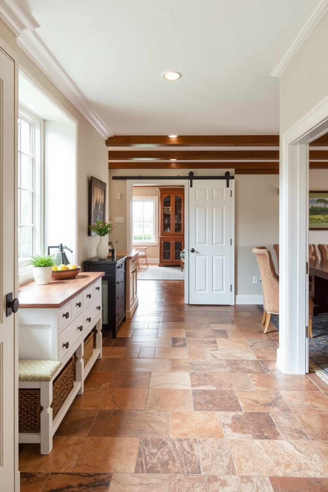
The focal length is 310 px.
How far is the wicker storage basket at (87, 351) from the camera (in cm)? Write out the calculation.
Edge pixels: (91, 331), (83, 367)
Real span ≈ 32.7 cm
Apparent span = √((91 − 83)² + (367 − 331)²) = 37 px
Distance = focal length × real span / apparent span = 310 × 32.7 / 37 = 274.0 cm
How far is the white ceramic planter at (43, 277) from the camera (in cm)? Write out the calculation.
Edge pixels: (33, 272), (52, 272)
Real span ≈ 14.9 cm
Apparent span = 52 − 33 = 19 px
Distance = focal length × real span / apparent span = 310 × 14.9 / 19 = 243.1 cm
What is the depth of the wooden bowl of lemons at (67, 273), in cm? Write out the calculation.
Edge pixels: (51, 273), (80, 270)
Real span ≈ 24.6 cm
Apparent span = √((80 − 51)² + (273 − 270)²) = 29 px
Distance = focal length × real span / apparent span = 310 × 24.6 / 29 = 263.0 cm
